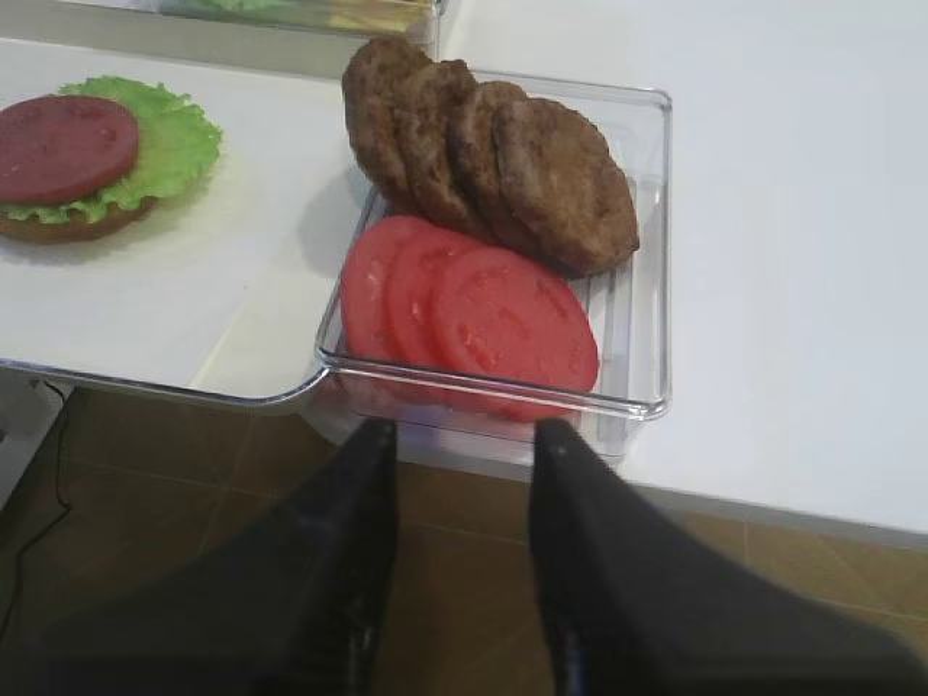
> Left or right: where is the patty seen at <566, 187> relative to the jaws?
Right.
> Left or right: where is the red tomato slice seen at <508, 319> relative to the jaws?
Right.
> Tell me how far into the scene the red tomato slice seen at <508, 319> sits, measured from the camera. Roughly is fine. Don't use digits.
Twenty-nine centimetres.
